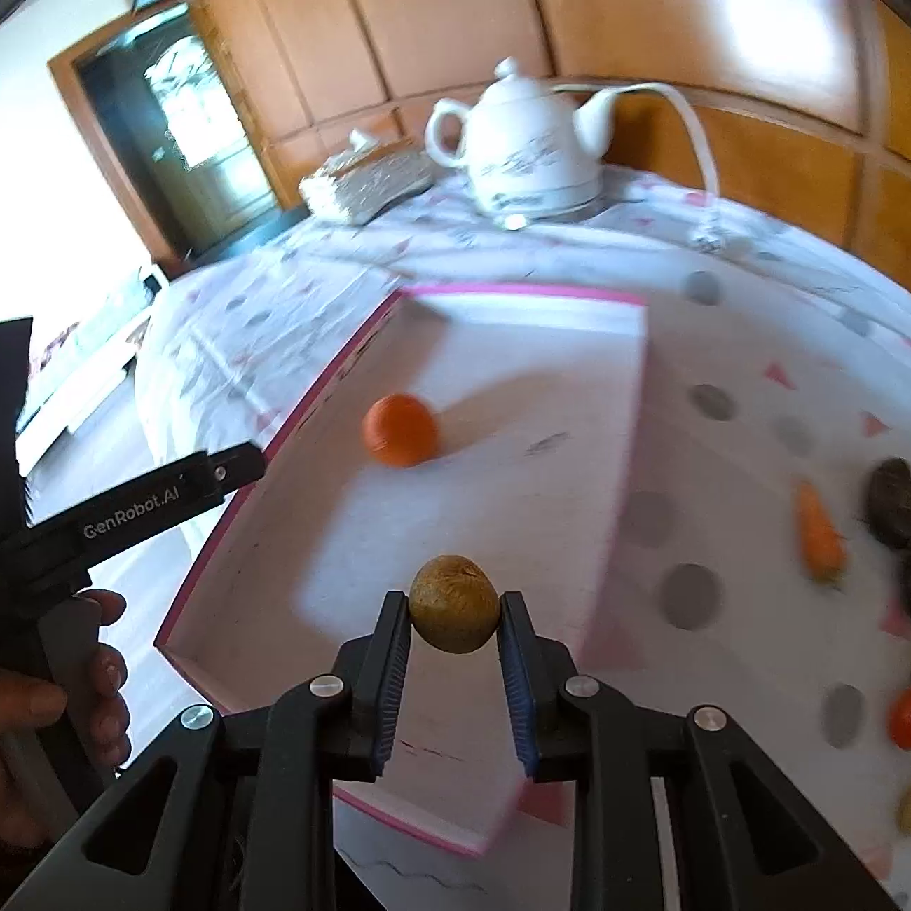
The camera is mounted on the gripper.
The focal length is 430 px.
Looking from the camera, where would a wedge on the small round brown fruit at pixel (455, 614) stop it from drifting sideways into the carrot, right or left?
Right
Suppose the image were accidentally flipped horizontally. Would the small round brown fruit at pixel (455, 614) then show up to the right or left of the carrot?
Right
